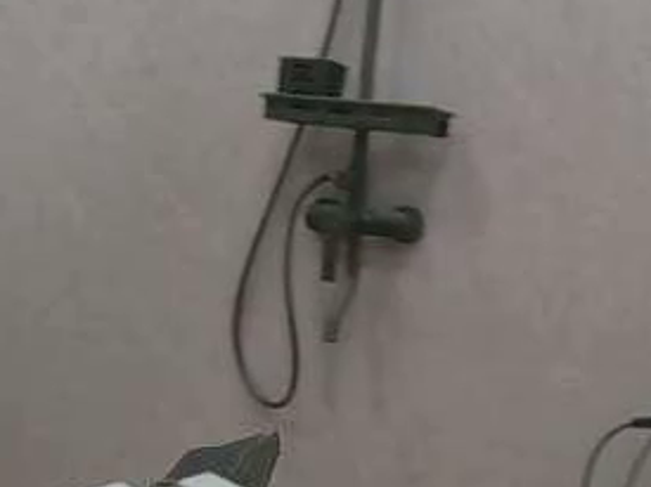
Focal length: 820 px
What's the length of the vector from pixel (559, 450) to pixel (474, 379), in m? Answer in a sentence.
The distance separating pixel (559, 450) and pixel (474, 379) is roughly 0.16 meters.

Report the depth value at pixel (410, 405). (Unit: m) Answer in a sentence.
The z-distance from the camera to pixel (410, 405) is 1.25 meters.

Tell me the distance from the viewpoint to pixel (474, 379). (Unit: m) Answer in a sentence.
From where the picture was taken, pixel (474, 379) is about 1.21 meters away.

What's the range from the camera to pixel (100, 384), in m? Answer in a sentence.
Along the camera's viewing axis, pixel (100, 384) is 1.48 meters out.

